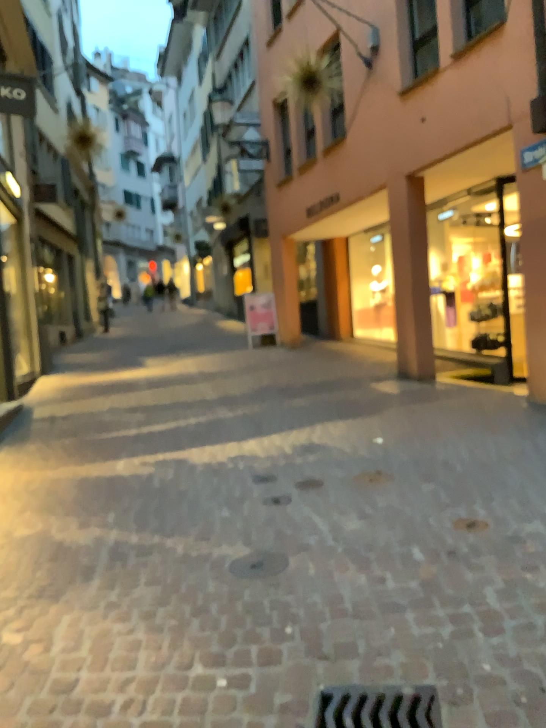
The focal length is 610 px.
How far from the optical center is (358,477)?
407 cm

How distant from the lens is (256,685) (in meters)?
2.03

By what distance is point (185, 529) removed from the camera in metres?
3.36

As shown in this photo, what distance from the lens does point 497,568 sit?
2.68m

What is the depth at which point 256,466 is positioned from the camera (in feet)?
14.6

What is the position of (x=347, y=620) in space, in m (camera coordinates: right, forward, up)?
(0.29, 2.38, -1.02)

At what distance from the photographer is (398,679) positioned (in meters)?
2.01

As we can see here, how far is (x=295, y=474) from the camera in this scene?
4.20 meters

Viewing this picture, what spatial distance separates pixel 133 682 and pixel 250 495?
183 cm

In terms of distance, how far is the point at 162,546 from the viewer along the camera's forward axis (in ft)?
10.3

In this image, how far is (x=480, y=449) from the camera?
14.4 ft

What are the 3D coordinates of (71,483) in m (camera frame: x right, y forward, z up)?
(-1.40, 4.27, -0.89)

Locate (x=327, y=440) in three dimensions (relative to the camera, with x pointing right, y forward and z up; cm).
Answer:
(44, 493, -68)

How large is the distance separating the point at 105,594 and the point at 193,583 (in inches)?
15.0

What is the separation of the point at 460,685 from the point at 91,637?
135 centimetres

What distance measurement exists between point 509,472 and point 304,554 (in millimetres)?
1658
